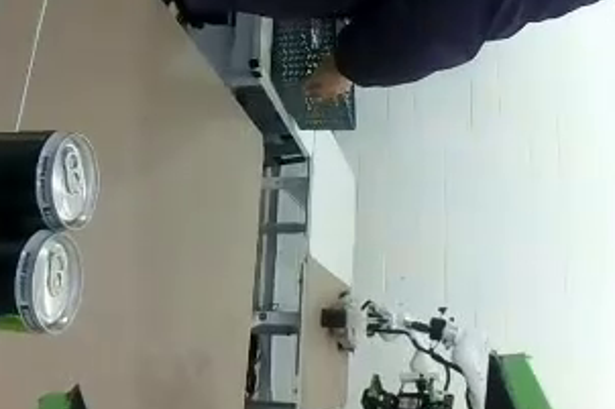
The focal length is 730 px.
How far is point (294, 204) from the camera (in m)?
3.190
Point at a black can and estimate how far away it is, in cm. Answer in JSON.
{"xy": [19, 182], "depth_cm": 36.9}
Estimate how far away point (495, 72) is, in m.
4.832
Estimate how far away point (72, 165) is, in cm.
39.8
